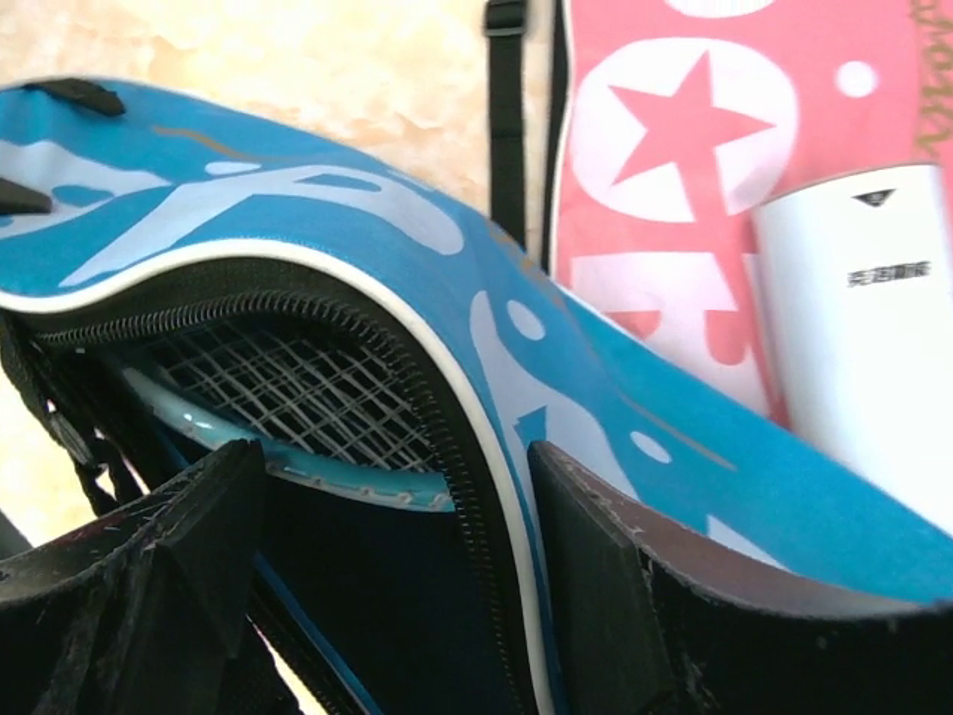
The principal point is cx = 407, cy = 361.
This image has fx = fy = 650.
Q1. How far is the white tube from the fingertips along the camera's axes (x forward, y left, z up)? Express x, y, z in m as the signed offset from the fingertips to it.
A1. 0.088, -0.171, 0.062

